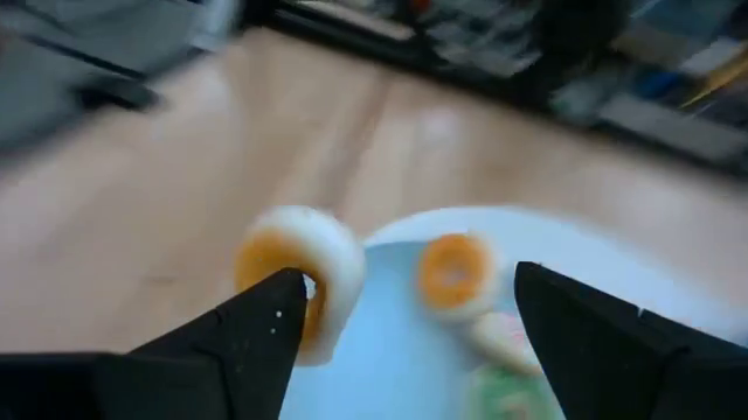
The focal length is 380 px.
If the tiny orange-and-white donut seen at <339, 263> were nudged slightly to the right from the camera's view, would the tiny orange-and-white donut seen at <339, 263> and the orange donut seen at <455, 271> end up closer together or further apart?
Closer together
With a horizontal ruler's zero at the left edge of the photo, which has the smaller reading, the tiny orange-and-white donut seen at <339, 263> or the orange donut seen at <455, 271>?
The tiny orange-and-white donut
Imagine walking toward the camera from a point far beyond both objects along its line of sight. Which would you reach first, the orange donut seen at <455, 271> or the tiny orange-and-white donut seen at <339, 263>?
The orange donut
